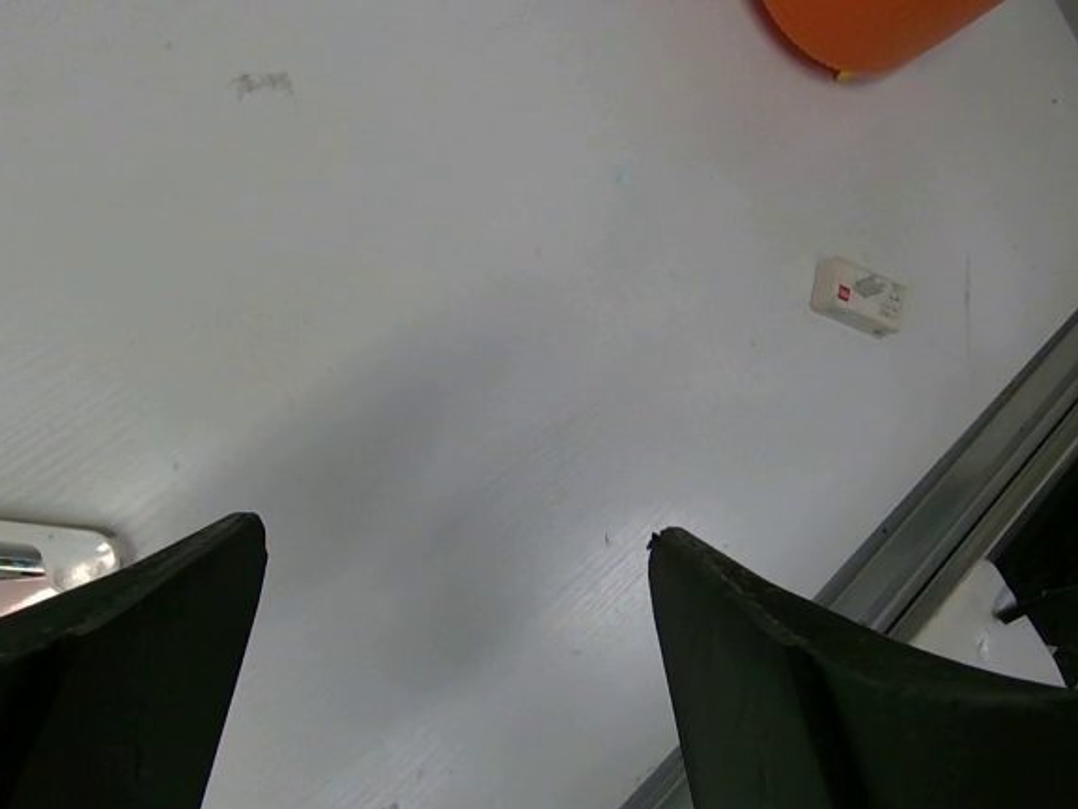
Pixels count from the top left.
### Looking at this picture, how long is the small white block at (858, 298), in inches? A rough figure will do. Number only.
2

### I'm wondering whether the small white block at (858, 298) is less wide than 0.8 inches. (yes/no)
No

